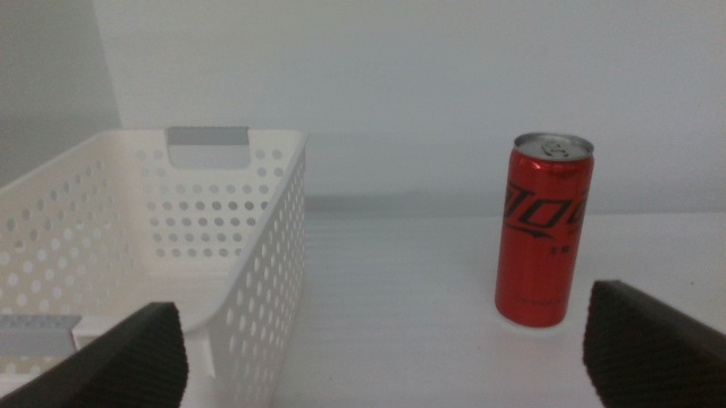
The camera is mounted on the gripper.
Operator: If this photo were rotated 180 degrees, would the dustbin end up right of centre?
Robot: yes
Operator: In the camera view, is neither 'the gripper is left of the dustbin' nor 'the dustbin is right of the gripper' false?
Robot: no
